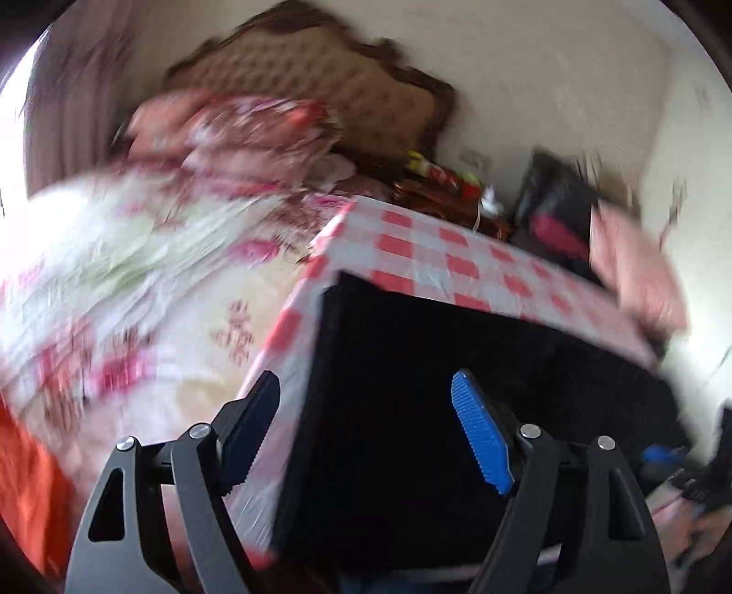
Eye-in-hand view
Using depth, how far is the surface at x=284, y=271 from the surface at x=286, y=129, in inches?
approx. 25.4 inches
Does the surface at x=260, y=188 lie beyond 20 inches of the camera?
yes
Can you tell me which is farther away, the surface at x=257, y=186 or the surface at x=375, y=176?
the surface at x=375, y=176
